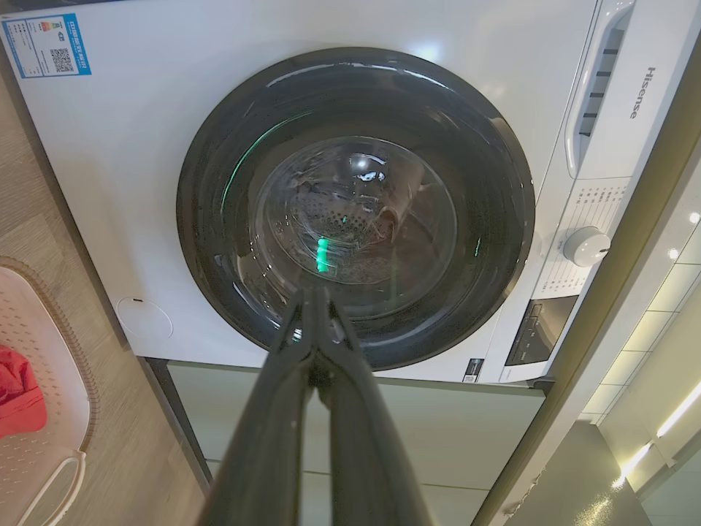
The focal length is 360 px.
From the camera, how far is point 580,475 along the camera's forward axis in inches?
49.35

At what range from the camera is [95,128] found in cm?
44.5

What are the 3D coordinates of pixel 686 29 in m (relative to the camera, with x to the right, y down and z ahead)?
(0.335, -0.232, 0.349)

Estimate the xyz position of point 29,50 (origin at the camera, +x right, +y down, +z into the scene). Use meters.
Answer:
(-0.402, -0.267, 0.396)

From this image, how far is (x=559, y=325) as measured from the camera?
584mm

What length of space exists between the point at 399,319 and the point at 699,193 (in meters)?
0.40

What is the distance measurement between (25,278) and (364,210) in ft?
1.34

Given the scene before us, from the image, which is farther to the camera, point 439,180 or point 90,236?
point 90,236

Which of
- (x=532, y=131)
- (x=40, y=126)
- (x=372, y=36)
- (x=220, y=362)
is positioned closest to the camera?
(x=372, y=36)

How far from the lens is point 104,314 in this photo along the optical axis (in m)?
0.65

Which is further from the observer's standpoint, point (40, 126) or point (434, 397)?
point (434, 397)

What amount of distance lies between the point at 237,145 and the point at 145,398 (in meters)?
0.69

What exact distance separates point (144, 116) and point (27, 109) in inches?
7.82

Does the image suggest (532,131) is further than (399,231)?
No

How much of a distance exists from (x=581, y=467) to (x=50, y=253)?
1.64 meters

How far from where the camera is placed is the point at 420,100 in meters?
0.38

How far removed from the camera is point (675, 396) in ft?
3.64

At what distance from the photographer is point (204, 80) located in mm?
403

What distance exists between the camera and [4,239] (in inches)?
17.52

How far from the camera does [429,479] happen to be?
0.92m

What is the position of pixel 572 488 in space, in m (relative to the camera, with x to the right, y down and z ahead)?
(0.737, 0.751, 1.226)

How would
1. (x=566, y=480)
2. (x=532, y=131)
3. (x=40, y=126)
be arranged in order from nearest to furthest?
(x=532, y=131) → (x=40, y=126) → (x=566, y=480)

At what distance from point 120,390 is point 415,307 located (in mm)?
633
